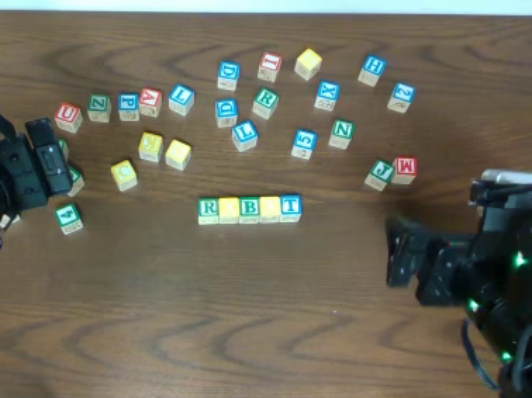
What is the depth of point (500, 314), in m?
0.510
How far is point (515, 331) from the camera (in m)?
0.491
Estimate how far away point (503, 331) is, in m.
0.501
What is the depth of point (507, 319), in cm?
50.2
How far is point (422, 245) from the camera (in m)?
0.575
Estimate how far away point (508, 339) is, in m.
0.494
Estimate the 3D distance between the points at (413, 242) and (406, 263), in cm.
2.3
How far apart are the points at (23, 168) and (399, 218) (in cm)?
35.4
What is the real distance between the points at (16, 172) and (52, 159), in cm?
3.4
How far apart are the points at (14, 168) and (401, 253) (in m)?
0.347
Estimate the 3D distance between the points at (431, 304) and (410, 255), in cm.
5.1
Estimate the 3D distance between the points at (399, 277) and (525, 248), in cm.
15.9
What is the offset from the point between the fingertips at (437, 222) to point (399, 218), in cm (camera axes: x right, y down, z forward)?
-5.0, -0.3, -3.6
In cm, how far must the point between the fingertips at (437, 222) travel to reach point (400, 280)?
9.7
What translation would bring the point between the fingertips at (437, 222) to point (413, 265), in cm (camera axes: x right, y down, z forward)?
-4.9, 4.0, -7.3
